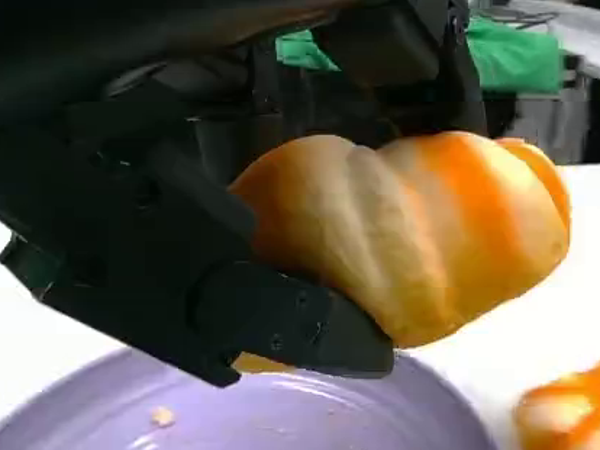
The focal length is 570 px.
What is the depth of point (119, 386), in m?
0.240
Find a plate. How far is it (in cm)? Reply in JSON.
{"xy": [247, 439], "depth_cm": 23.7}
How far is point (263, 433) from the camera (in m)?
0.240
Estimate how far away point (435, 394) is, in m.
0.241
